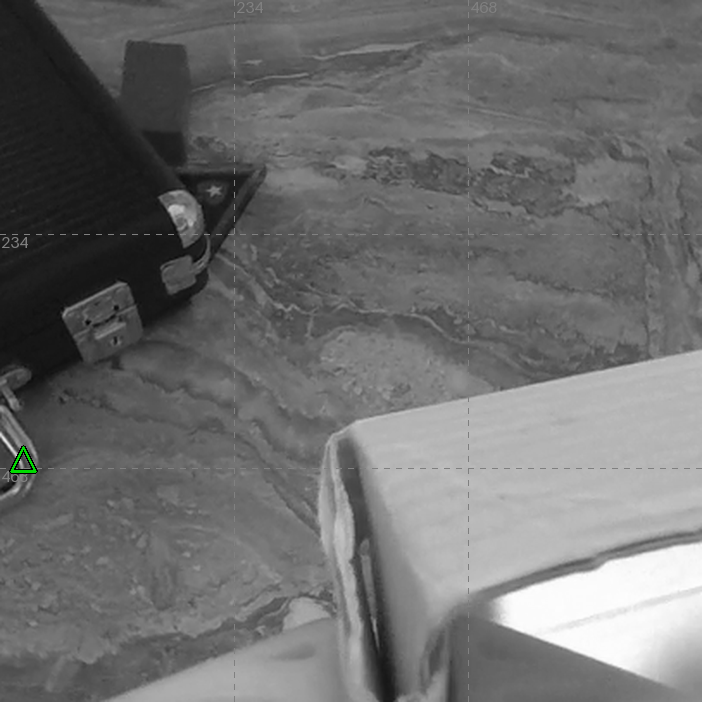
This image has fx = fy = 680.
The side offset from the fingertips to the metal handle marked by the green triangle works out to 5.5 inches left.
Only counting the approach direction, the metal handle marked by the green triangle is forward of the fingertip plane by 5.9 inches.
